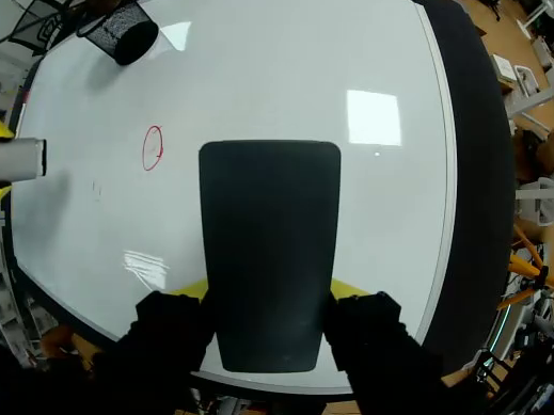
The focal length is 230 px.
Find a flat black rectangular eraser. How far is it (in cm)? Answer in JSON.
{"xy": [270, 228], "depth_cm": 7.9}
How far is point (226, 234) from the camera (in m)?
0.080
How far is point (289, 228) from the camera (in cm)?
7.9
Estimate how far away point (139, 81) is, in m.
0.237
